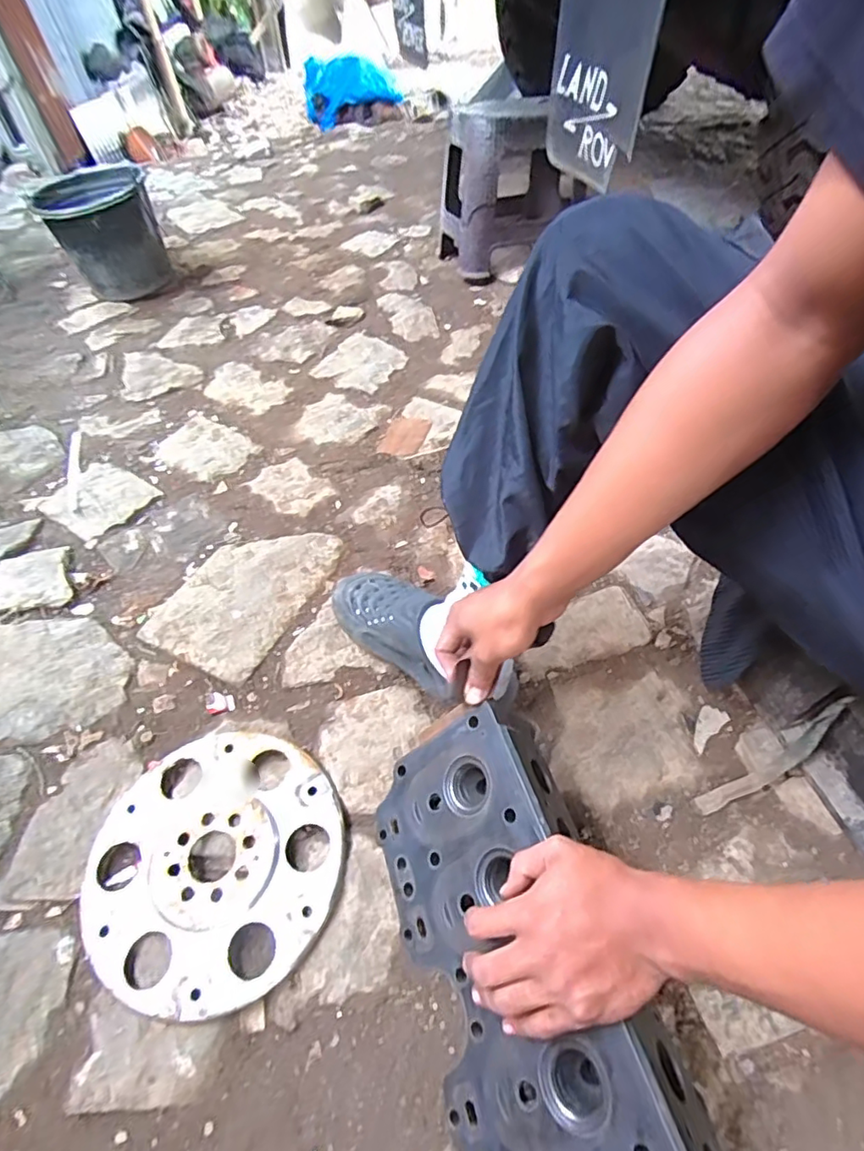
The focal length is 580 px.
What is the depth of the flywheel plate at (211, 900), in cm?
60.9
